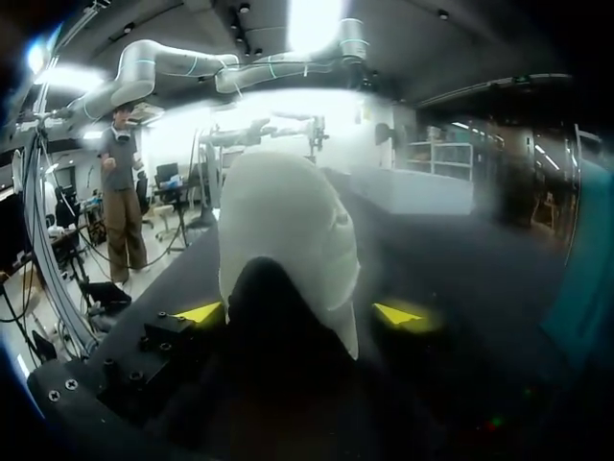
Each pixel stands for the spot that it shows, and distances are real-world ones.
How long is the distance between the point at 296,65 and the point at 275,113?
1.029m

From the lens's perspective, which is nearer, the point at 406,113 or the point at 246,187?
the point at 246,187

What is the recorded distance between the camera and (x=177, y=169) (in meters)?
3.943

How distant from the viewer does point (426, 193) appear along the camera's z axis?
0.418m

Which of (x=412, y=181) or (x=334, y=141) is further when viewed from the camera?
(x=334, y=141)

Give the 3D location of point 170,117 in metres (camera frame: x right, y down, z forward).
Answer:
(-3.073, -2.719, 3.465)

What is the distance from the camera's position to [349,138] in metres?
4.281

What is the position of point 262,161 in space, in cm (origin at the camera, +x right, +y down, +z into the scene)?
(-1.4, -2.5, 6.8)

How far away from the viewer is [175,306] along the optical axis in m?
0.156

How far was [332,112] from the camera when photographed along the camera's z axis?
3951 millimetres

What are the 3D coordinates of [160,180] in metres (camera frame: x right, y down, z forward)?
(-3.254, -1.233, 3.781)

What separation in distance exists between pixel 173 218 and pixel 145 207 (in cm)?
82.8

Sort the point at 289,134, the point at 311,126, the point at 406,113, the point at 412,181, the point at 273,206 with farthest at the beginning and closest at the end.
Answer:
the point at 406,113, the point at 289,134, the point at 311,126, the point at 412,181, the point at 273,206

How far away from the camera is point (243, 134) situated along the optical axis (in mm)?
1666

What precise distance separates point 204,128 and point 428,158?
428.2cm

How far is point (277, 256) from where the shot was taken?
0.071 m

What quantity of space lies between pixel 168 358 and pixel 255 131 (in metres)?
1.819

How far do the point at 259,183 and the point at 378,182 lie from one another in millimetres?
501

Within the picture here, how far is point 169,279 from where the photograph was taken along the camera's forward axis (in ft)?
0.665

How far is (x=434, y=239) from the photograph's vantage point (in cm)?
28.4

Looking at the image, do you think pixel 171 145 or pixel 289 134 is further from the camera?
pixel 171 145

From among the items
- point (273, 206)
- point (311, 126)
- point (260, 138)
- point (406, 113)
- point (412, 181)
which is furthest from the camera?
point (406, 113)

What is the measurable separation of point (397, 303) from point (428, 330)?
0.100 meters
